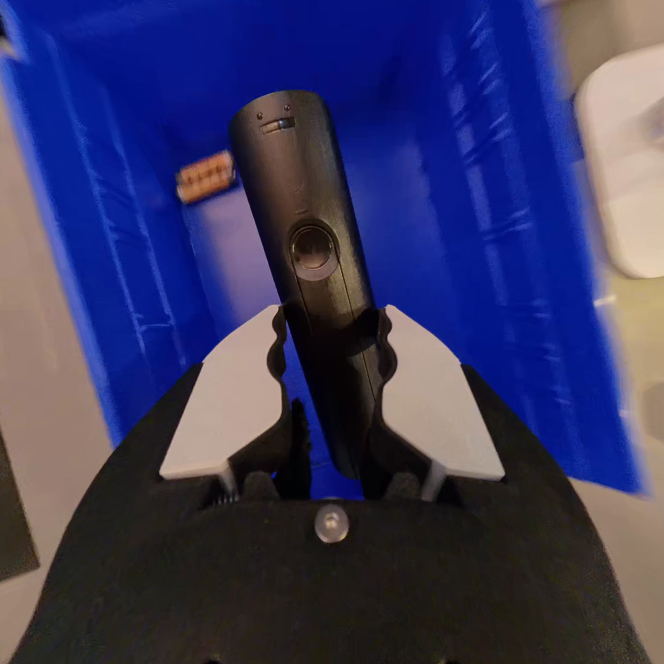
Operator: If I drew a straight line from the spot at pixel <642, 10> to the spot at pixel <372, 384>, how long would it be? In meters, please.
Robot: about 0.355 m
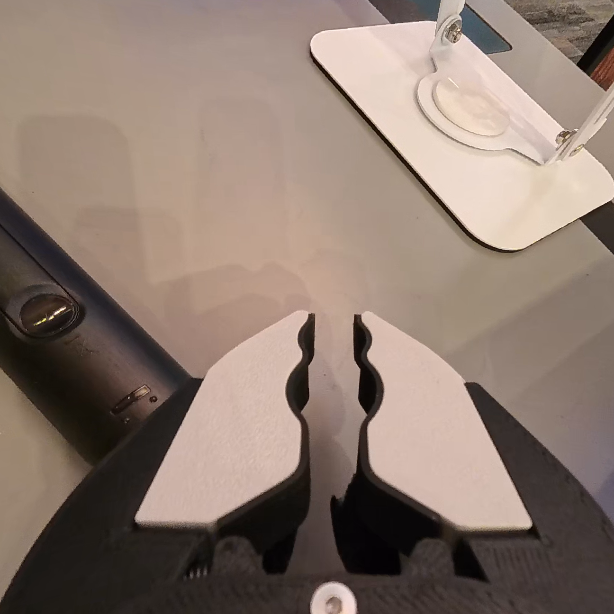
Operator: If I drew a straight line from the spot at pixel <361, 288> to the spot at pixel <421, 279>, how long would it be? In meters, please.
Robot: about 0.037 m
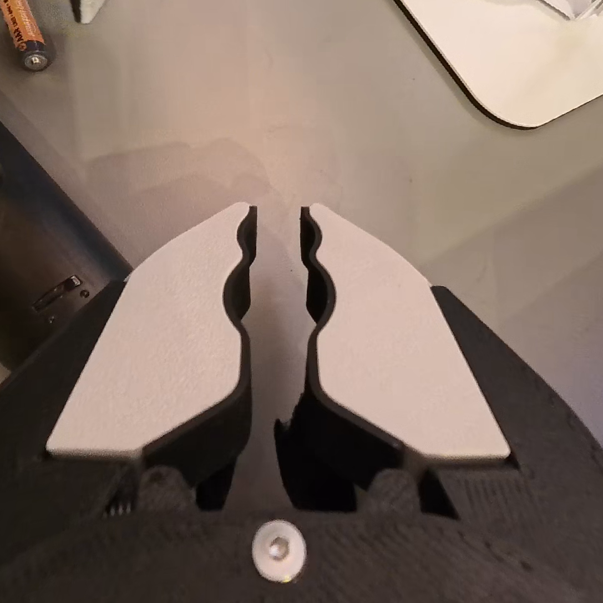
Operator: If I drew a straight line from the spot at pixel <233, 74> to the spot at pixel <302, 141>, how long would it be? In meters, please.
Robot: about 0.042 m
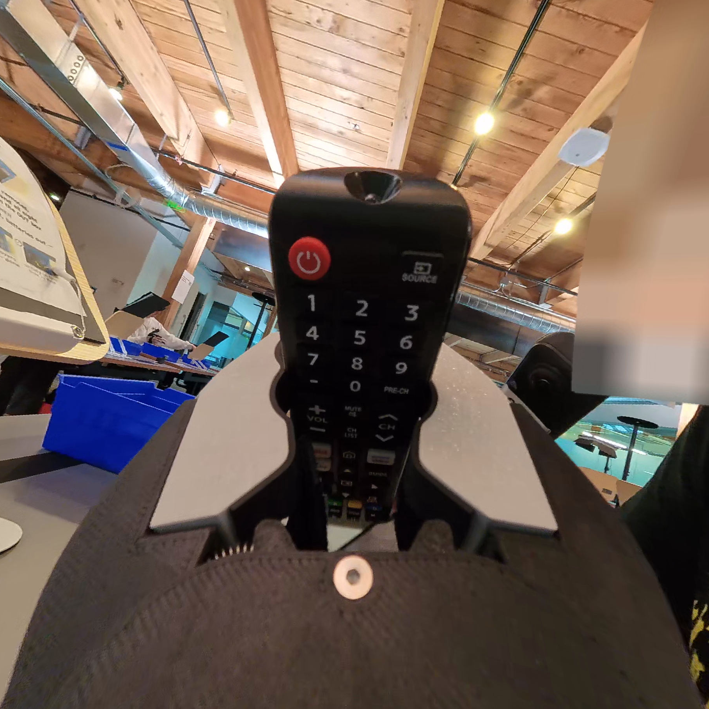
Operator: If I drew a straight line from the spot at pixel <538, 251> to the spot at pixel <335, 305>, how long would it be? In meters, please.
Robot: about 4.573 m
